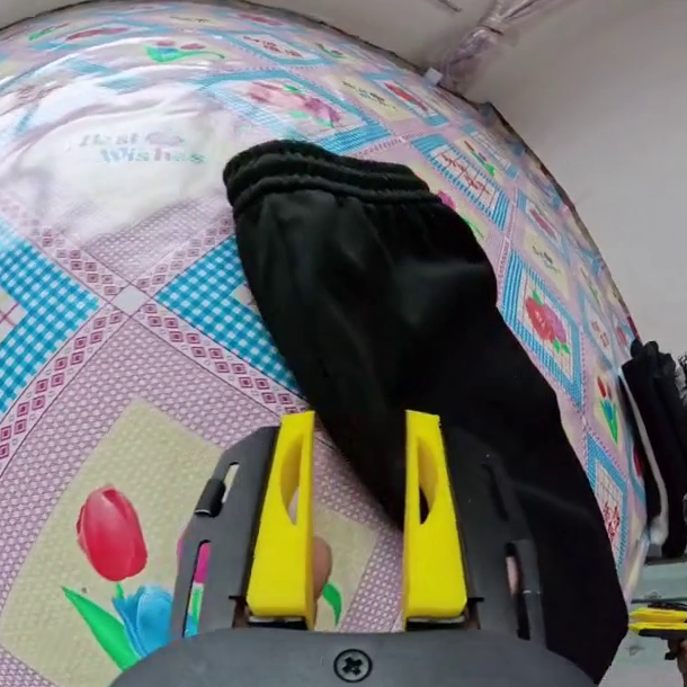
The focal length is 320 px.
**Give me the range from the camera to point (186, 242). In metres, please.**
The depth is 0.222 m.

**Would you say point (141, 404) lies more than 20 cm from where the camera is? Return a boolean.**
false

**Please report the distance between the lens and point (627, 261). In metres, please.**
I'd say 0.960 m.

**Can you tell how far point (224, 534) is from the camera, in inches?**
Close to 2.7 in.

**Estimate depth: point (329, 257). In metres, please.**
I'd say 0.227 m.

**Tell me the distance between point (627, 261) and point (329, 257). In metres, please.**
That's roughly 1.382 m.

